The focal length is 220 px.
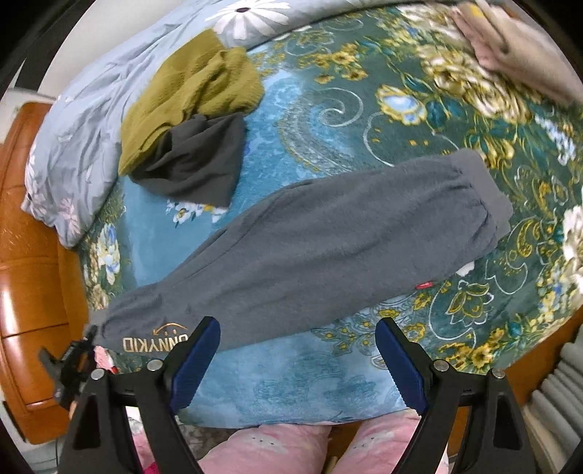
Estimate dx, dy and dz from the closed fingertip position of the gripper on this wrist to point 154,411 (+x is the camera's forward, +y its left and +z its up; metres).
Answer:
(-0.079, 0.047, -0.016)

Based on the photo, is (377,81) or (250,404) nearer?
(377,81)

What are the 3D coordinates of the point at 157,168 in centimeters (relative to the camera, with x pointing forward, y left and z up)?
(36.0, 26.6, 16.8)

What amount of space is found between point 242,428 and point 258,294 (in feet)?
1.161

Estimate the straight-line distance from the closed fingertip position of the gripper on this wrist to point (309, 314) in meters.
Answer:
0.213

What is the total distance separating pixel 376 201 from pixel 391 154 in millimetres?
77

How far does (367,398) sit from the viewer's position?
303mm

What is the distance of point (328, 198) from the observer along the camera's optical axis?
313 mm

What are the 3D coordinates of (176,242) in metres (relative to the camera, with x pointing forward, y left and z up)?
(0.433, 0.246, 0.024)

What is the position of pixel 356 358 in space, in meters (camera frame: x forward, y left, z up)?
(0.312, -0.098, -0.161)

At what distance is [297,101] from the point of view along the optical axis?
0.328 metres

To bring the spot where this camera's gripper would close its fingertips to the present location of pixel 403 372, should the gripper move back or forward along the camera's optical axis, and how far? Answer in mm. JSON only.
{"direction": "back", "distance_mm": 51}

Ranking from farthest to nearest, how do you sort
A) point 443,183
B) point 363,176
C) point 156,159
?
point 156,159
point 363,176
point 443,183

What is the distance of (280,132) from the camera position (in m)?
0.341

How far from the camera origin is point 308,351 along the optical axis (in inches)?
13.37

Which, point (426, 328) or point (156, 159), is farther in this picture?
point (156, 159)

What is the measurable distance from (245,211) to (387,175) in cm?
22.1

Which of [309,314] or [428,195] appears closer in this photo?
[428,195]

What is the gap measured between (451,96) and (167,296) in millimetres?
649

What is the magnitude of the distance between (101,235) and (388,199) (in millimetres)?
887

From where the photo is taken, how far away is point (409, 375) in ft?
0.240

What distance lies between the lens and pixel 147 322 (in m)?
0.416

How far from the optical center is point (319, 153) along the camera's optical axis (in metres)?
0.319

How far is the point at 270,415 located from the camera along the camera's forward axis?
36.9 centimetres

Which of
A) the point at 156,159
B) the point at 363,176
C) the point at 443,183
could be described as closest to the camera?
the point at 443,183

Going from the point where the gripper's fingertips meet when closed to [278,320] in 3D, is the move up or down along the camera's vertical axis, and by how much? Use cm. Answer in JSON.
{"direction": "down", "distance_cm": 7.0}

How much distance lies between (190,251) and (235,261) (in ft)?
0.411
